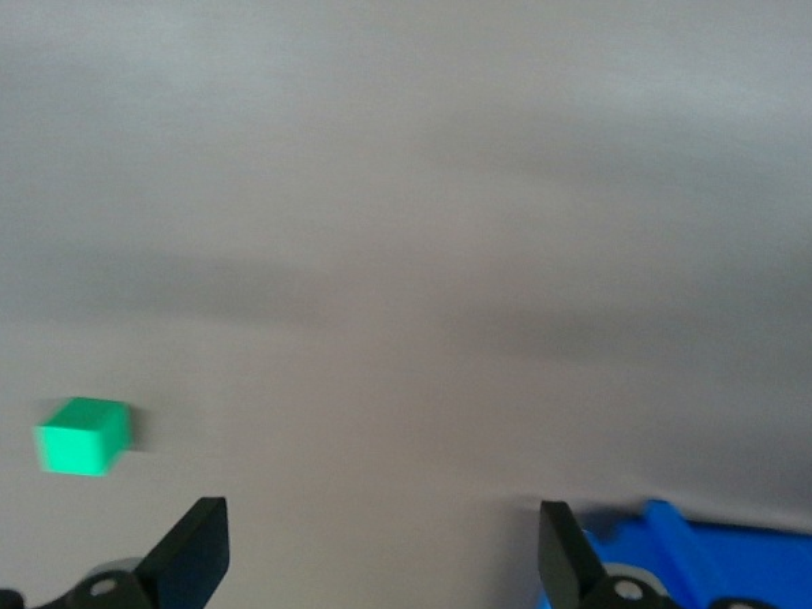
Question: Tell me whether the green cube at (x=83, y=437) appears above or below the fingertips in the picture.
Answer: Above.

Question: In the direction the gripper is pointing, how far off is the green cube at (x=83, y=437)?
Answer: Approximately 15.7 cm.

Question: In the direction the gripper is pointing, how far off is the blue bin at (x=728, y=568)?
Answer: Approximately 17.2 cm.

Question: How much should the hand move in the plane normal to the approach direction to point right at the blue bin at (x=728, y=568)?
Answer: 21.4 cm to the right, 10.8 cm down.

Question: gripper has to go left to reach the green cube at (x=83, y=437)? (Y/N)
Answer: Y.

